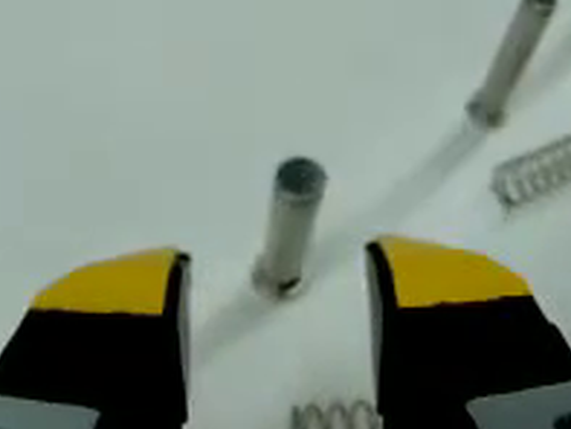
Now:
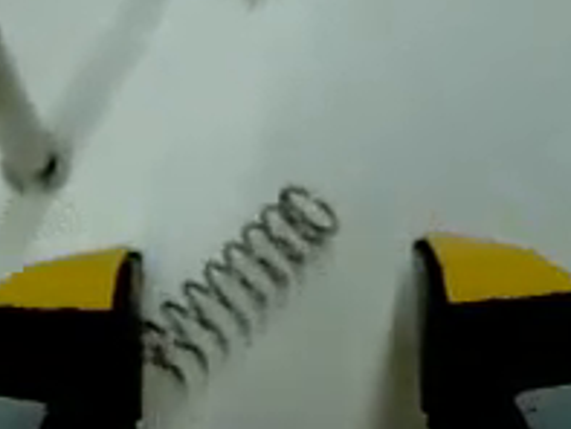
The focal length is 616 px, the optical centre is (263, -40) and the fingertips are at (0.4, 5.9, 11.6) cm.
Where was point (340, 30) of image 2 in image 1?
[564, 266]
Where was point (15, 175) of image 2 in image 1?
[263, 279]
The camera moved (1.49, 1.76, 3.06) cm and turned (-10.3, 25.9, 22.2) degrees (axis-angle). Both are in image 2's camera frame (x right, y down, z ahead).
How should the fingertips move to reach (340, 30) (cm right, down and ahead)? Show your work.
Same point in image 1: (564, 266)
Lens distortion: too large to triangulate
Depth by eye ≈ 17.5 cm
Right of the camera = (x − centre x) × depth / focal length = (340 − 263) × 17.5 / 616 = 2.2 cm
Down from the camera = (y − centre y) × depth / focal length = (30 − (-40)) × 17.5 / 616 = 2.0 cm
From the fingertips = (right, down, depth) − fingertips = (2.2, 2.0, 17.5) − (0.4, 5.9, 11.6) = (1.8, -3.9, 5.9) cm
Between the fingers? no
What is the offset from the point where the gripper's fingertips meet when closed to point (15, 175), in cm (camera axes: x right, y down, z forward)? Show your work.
Same point in image 1: (263, 279)
Lens distortion: too large to triangulate
Depth by eye ≈ 12.6 cm
Right of the camera ≈ -5.6 cm
Down from the camera ≈ 4.9 cm
From the fingertips = (right, down, depth) − fingertips = (-5.6, 4.9, 12.6) − (0.4, 5.9, 11.6) = (-6.0, -1.0, 1.0) cm
Between the fingers? no
